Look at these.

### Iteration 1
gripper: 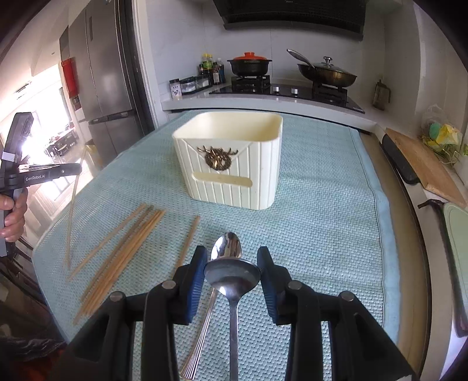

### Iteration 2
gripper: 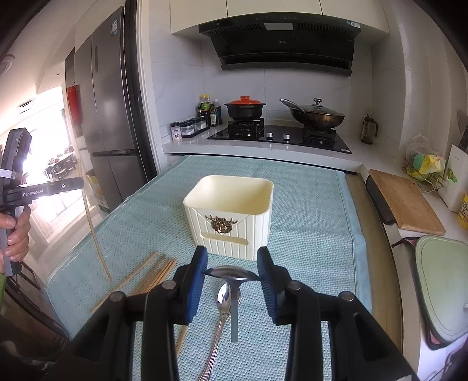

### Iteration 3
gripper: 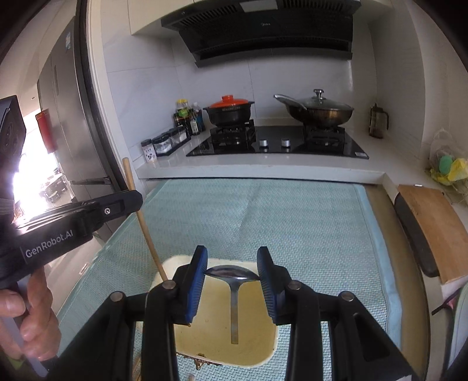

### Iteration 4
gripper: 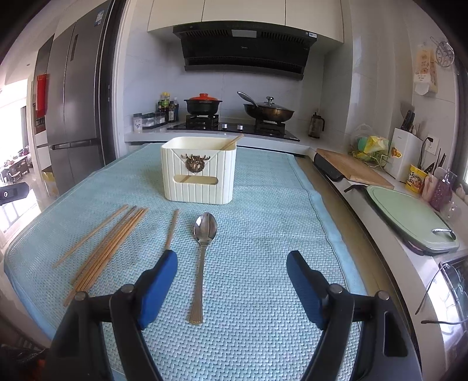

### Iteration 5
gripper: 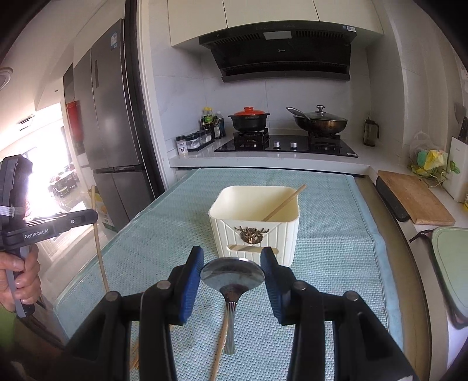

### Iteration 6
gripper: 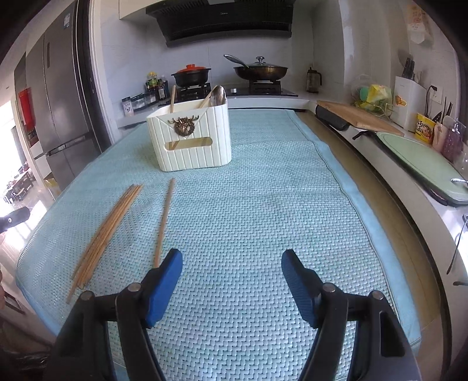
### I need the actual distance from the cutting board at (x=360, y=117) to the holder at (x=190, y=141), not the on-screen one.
Approximately 49.6 cm

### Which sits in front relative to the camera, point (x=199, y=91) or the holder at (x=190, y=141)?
The holder at (x=190, y=141)

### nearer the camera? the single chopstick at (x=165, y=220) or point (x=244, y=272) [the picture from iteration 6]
Point (x=244, y=272)

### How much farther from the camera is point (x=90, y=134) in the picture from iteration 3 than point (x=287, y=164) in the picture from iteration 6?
28.9 cm

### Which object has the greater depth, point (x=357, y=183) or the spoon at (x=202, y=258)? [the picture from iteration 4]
Point (x=357, y=183)

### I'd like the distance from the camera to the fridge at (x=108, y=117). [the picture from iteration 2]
Approximately 91.6 cm

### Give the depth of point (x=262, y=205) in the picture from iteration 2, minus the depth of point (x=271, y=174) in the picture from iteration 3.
-17.2 cm

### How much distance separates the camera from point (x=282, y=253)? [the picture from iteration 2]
Approximately 36.7 cm

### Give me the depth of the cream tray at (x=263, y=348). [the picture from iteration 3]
Approximately 13.0 cm

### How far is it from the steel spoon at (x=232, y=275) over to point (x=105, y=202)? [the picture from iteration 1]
Approximately 38.8 cm

